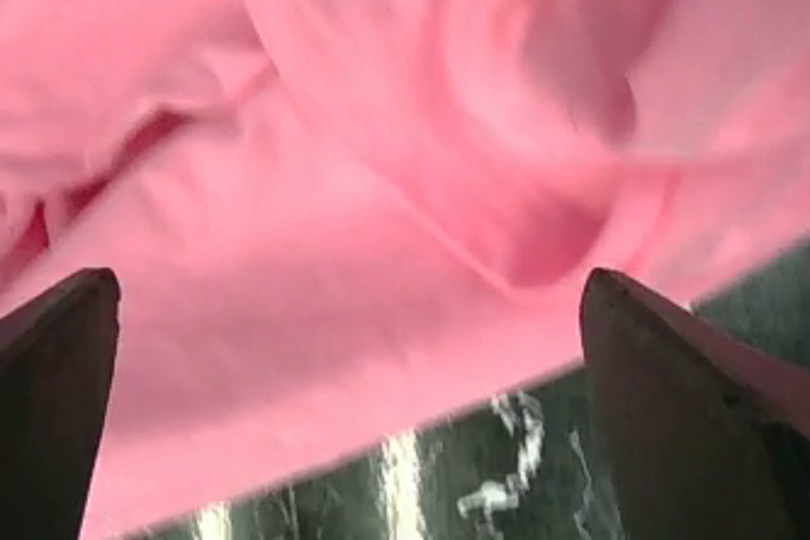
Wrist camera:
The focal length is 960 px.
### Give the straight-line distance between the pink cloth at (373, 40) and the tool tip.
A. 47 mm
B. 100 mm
B

